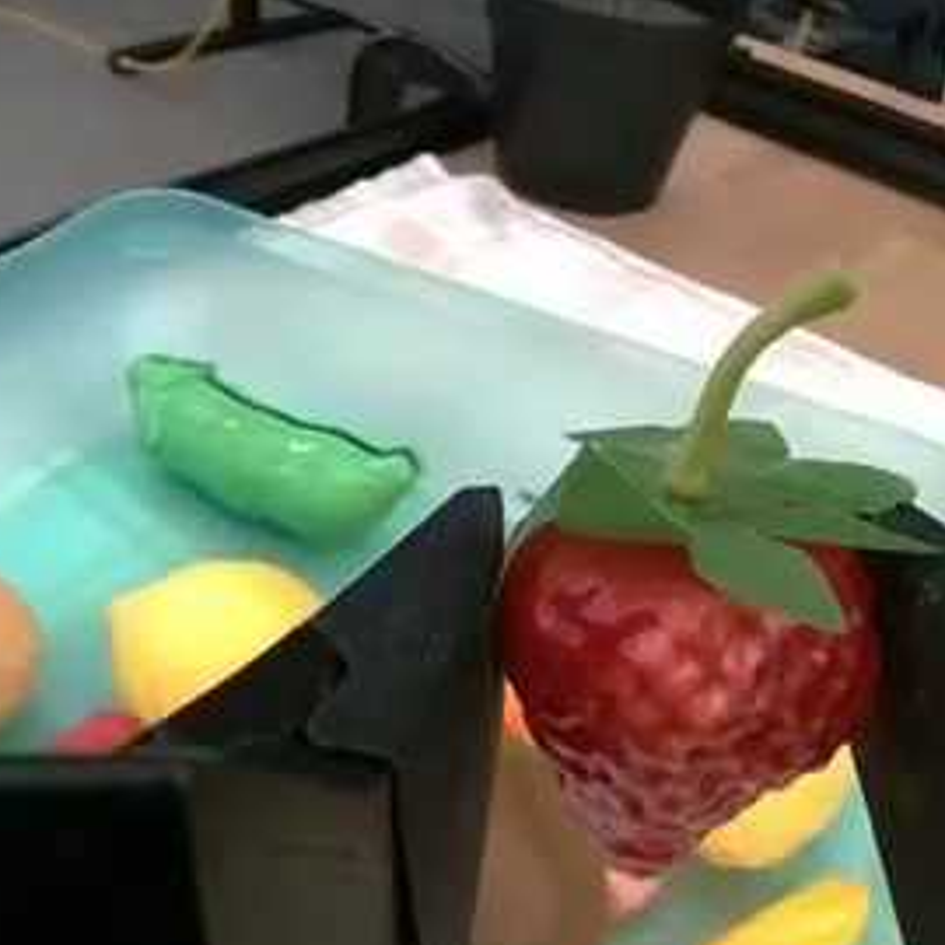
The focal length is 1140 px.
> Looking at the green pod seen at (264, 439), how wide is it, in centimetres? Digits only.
2.9
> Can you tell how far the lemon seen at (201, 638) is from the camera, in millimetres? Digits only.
231
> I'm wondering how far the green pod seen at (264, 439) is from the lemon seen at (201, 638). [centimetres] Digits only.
7.9
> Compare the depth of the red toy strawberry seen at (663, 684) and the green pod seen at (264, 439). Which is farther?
green pod
